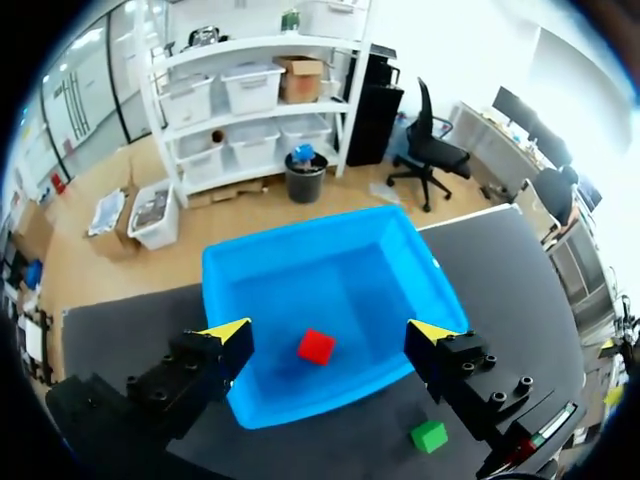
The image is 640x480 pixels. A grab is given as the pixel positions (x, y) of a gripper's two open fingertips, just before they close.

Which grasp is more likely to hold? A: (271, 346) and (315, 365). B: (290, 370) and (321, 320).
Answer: B

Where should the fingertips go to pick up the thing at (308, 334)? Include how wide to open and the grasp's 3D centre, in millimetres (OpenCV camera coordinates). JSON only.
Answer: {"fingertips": [[291, 340], [337, 357]], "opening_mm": 52, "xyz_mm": [-15, 110, 204]}

